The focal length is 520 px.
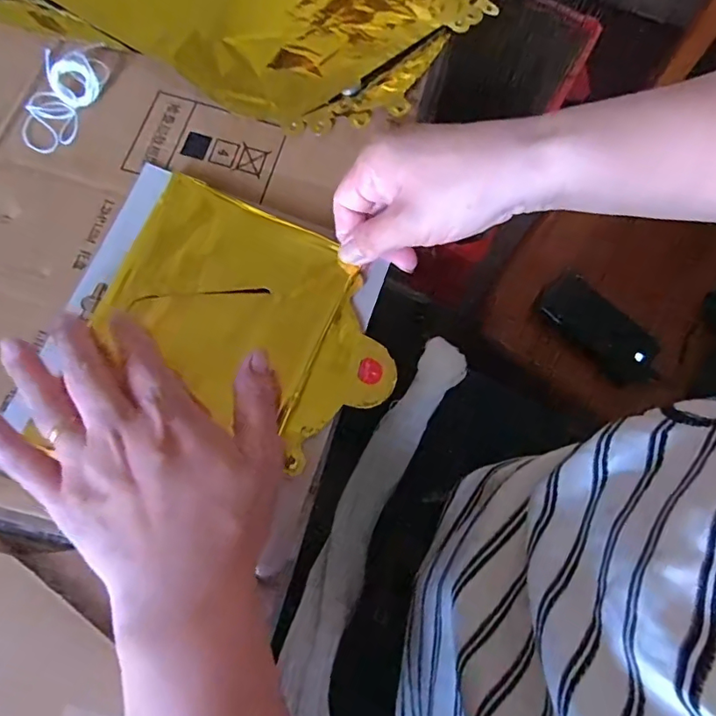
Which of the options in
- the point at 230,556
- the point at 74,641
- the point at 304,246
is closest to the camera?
the point at 230,556

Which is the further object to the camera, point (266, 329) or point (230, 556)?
point (266, 329)

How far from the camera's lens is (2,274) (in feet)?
0.963

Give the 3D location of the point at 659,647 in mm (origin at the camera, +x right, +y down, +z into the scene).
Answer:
(105, 101, 183)

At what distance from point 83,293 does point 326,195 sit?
156 mm

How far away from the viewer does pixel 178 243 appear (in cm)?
30.0

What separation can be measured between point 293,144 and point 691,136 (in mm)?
224

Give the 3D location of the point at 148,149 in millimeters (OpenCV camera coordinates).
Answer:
(-134, -133, 324)

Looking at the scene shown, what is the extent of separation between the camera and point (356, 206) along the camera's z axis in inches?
11.43

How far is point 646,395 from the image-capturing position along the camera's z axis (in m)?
0.650

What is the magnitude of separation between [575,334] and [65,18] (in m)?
0.620

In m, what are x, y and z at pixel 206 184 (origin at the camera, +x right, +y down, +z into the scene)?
(-0.095, -0.108, 0.317)

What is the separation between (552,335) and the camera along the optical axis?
68.1 centimetres

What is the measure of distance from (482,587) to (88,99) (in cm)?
39.3

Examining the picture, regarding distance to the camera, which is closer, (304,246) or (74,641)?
(74,641)

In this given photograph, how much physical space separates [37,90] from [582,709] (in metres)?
0.437

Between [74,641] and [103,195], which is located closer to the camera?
[74,641]

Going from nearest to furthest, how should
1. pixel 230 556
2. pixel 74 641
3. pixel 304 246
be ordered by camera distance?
pixel 230 556 < pixel 74 641 < pixel 304 246

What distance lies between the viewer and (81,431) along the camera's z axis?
0.752 ft

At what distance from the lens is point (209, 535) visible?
21.4cm

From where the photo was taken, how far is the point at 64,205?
12.16 inches

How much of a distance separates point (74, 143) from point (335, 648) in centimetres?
46.2

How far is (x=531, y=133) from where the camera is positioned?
0.243 metres
